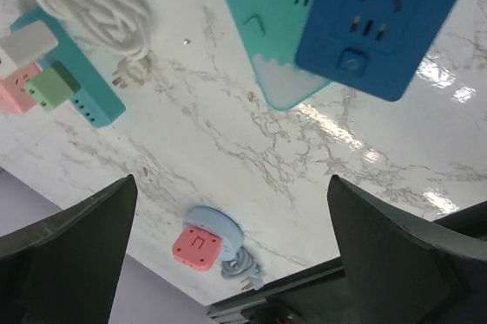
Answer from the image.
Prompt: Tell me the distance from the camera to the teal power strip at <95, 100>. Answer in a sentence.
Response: The teal power strip at <95, 100> has a depth from the camera of 42.6 cm.

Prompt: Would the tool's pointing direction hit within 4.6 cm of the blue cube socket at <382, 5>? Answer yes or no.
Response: no

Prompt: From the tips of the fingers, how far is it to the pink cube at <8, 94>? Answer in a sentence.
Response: The pink cube at <8, 94> is located 44.5 cm from the end effector's fingertips.

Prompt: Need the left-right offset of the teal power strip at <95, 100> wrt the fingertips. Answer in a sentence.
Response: Centering the tool tip on the teal power strip at <95, 100> calls for a sideways translation of 17.3 cm left.

